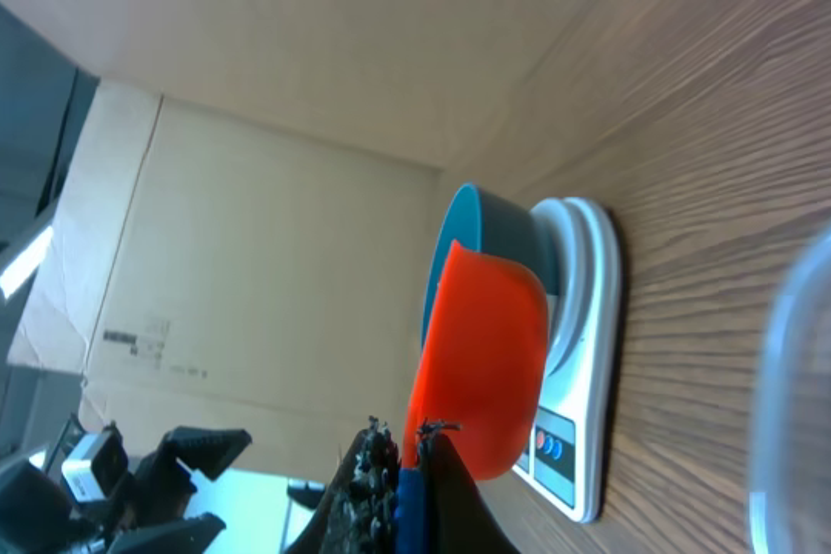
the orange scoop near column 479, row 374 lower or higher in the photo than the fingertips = Higher
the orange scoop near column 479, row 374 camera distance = 5 inches
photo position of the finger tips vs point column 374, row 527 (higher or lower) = Higher
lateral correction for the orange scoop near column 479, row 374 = Right
